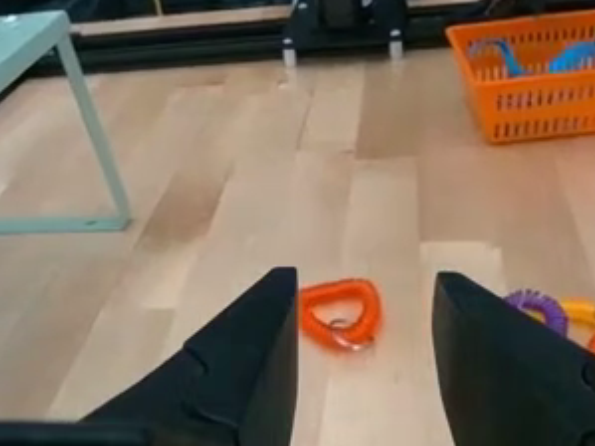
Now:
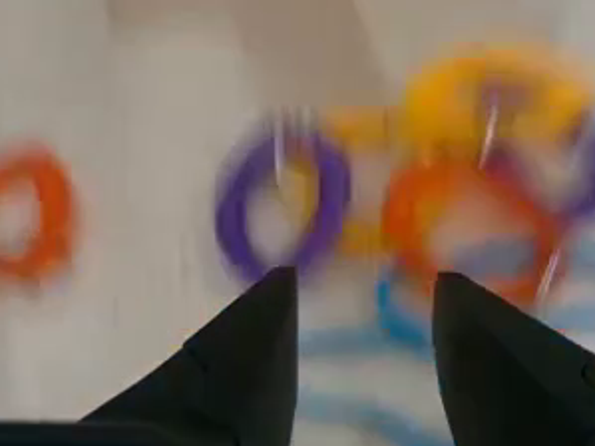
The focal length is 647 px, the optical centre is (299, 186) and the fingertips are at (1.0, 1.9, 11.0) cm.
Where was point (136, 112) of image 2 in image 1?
[429, 276]
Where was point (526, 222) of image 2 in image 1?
out of view
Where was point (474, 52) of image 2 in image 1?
out of view
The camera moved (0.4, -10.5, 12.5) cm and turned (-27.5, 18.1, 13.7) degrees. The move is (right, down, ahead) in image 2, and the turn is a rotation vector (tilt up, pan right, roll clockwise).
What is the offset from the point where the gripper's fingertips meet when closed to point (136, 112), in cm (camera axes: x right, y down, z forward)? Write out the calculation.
Match in image 1: (429, 276)
Lens distortion: small
Corrected for the turn = (429, 276) rotated by (27.5, -18.1, -13.7) degrees = (201, -53)
Disparity in y = -53 - 112 = -165 px
Pixels from centre = -53 - 186 = -239 px
Depth = (focal length × move down - pixels from centre × move ahead) / disparity = (647 × (-10.5) - (-239) × 12.5) / (-165) = (-6793.5 - (-2987.5)) / (-165) = -3806 / (-165) = 23.1 cm
Right of the camera = (x - centre x) × depth / focal length = (136 - 299) × 23.1 / 647 = -5.8 cm
Down from the camera = (y - centre y) × depth / focal length = (112 - 186) × 23.1 / 647 = -2.6 cm
From the fingertips = (right, down, depth) - fingertips = (-5.8, -2.6, 23.1) - (1.0, 1.9, 11.0) = (-6.8, -4.5, 12.1) cm
Would the fingertips close on that exact spot? no
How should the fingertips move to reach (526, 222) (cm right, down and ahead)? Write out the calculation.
Match in image 1: out of view, so can't triangulate
Depth by eye ≈ 20.1 cm
Right of the camera = (x - centre x) × depth / focal length = (526 - 299) × 20.1 / 647 = 7.1 cm
Down from the camera = (y - centre y) × depth / focal length = (222 - 186) × 20.1 / 647 = 1.1 cm
From the fingertips = (right, down, depth) - fingertips = (7.1, 1.1, 20.1) - (1.0, 1.9, 11.0) = (6.1, -0.8, 9.1) cm
Would the fingertips close on that exact spot? no
